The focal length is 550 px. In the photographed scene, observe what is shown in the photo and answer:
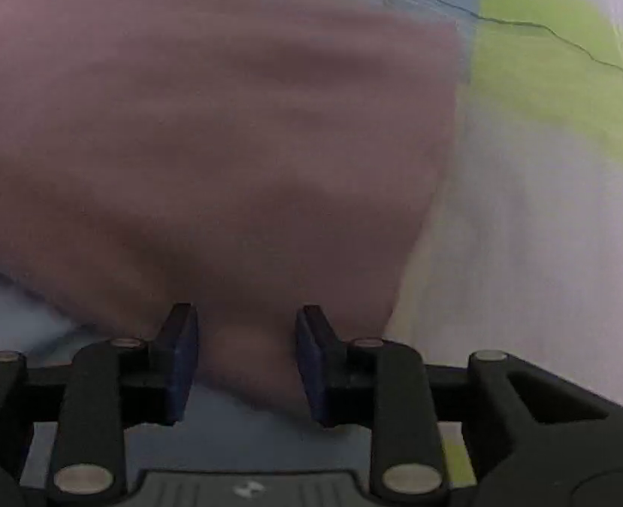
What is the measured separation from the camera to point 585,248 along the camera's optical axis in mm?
223

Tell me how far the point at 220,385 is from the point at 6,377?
8.3cm

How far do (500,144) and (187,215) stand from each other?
15.2cm

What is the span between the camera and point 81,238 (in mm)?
161

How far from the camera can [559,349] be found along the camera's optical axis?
0.20 meters

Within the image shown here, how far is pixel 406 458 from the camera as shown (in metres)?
0.07

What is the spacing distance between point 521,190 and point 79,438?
0.21 meters

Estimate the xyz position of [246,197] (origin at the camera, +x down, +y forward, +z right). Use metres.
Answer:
(-0.017, 0.171, -0.020)

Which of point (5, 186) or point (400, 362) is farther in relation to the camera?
point (5, 186)

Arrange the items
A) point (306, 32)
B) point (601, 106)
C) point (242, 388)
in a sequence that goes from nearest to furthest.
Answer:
1. point (242, 388)
2. point (306, 32)
3. point (601, 106)

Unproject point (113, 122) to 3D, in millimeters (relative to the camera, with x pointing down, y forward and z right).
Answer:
(-43, 178, -66)

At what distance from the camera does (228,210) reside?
16.9cm

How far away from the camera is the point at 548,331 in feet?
0.66

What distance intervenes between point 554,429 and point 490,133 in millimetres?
201

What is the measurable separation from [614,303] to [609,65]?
15.8 centimetres

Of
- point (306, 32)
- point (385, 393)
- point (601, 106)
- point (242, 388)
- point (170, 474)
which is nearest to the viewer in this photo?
point (170, 474)

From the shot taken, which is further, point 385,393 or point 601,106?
point 601,106

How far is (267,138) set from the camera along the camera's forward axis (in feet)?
0.60

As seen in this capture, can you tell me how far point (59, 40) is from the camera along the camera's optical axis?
0.19 meters

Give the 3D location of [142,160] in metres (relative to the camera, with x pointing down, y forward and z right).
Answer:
(-0.029, 0.173, -0.054)

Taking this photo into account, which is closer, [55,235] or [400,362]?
[400,362]

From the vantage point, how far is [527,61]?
277 millimetres

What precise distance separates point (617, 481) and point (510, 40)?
10.96 inches
